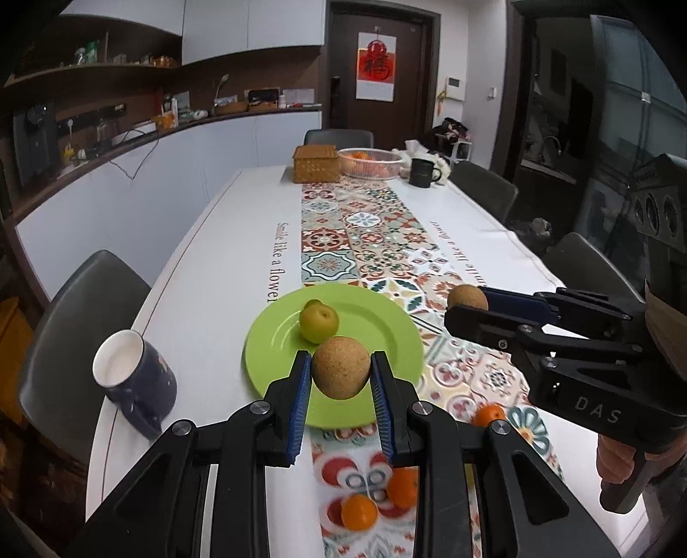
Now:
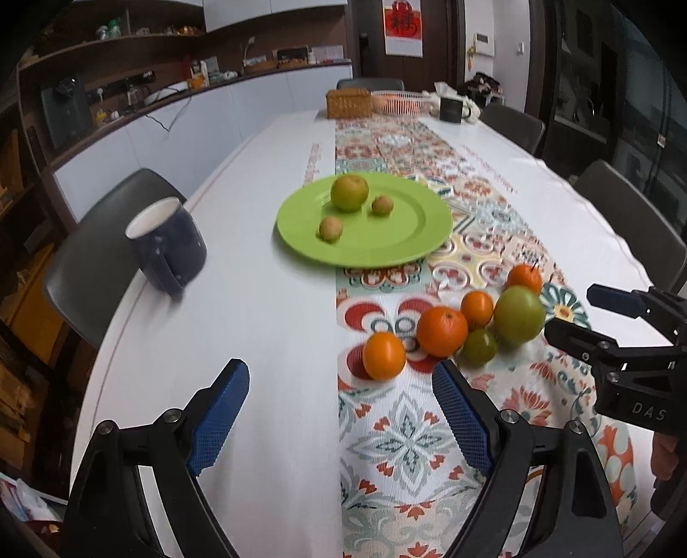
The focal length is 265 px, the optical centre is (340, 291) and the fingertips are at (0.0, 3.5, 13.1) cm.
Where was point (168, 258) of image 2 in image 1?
[140, 404]
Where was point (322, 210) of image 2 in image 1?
[290, 338]
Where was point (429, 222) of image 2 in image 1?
[400, 355]
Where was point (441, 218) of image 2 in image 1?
[412, 349]
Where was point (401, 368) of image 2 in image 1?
[374, 521]
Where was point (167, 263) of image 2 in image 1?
[139, 412]
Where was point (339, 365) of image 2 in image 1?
[320, 516]
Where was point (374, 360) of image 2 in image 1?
[351, 519]
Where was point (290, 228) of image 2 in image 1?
[258, 365]
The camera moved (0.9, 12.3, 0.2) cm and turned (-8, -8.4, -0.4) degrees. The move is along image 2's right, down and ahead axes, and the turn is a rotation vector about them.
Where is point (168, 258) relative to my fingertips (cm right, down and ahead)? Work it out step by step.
Same point in image 1: (140, 404)
Lens distortion: too large to triangulate
Depth by eye ≈ 24.2 cm
Right of the camera ≈ -18.7 cm
Down from the camera ≈ -3.6 cm
From the fingertips = (right, down, depth) - fingertips = (-18.7, -3.6, 24.2) - (0.0, 3.5, 13.1) = (-18.7, -7.1, 11.1) cm
Between the fingers? no
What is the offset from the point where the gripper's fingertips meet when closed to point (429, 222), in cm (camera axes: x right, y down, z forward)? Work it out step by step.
Same point in image 1: (400, 355)
Lens distortion: too large to triangulate
Depth by eye ≈ 30.2 cm
Right of the camera ≈ 10.8 cm
Down from the camera ≈ -8.5 cm
From the fingertips = (right, down, depth) - fingertips = (10.8, -8.5, 30.2) - (0.0, 3.5, 13.1) = (10.8, -12.0, 17.1) cm
Between the fingers? no
